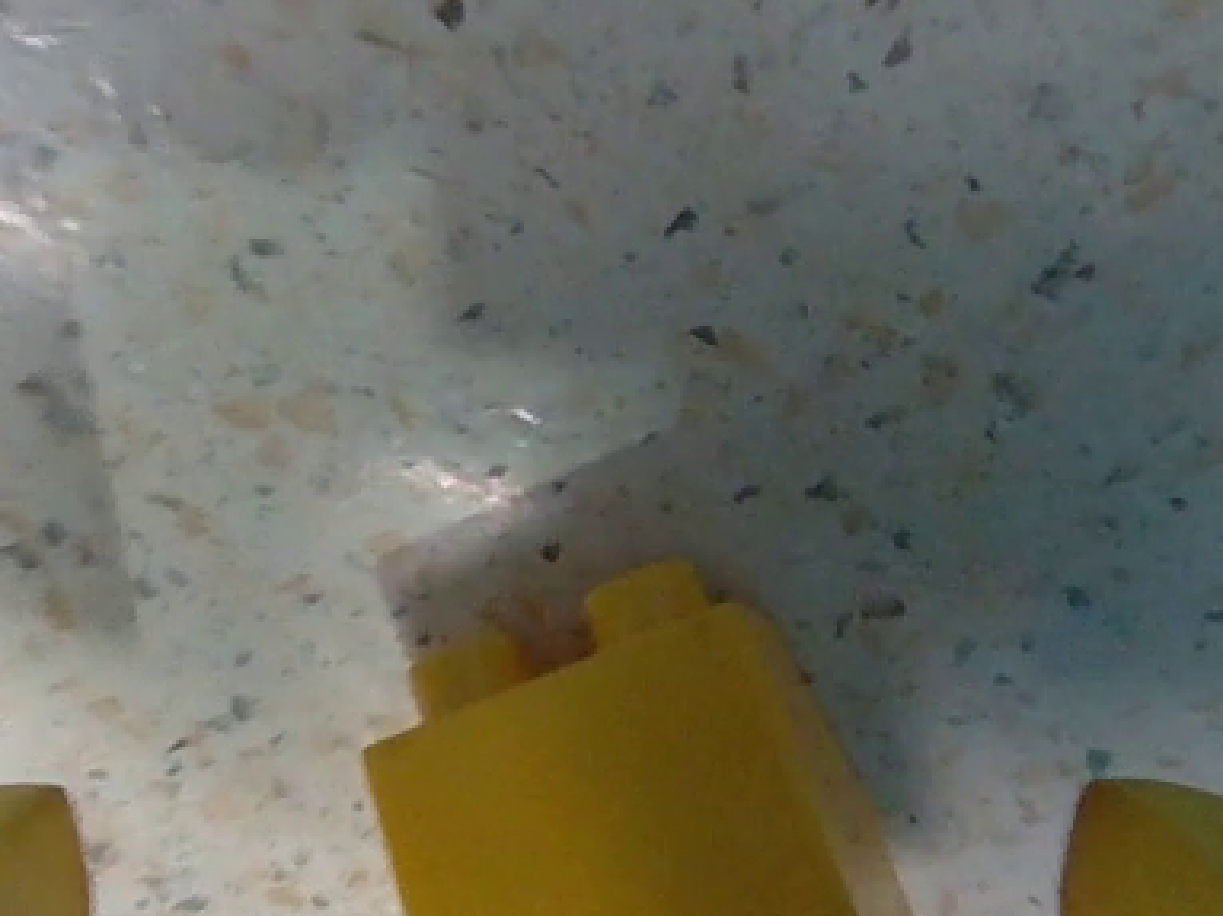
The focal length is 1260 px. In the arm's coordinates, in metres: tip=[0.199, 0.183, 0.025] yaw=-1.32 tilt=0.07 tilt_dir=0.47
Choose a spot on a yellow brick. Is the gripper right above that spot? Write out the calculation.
Yellow brick: at (633, 879)
Where the gripper would land: (572, 847)
Gap right in the image ≈ 0.004 m
Gap up in the image ≈ 0.001 m
Image right, in the arm's axes = (cos(yaw), sin(yaw)) = (cos(-1.32), sin(-1.32)) = (0.248, -0.969)
Image up, in the arm's axes = (-sin(yaw), cos(yaw)) = (0.969, 0.248)
Move = gap right × image right + gap up × image up = 0.004 × (0.248, -0.969) + 0.001 × (0.969, 0.248) = (0.002, -0.004) m
New position = tip + move = (0.199, 0.183) + (0.002, -0.004) = (0.201, 0.179) m
Distance to move = √(0.002² + (-0.004)²) = 0.004 m
Lined up (within 0.02 m)? 0.004 < 0.02, so yes
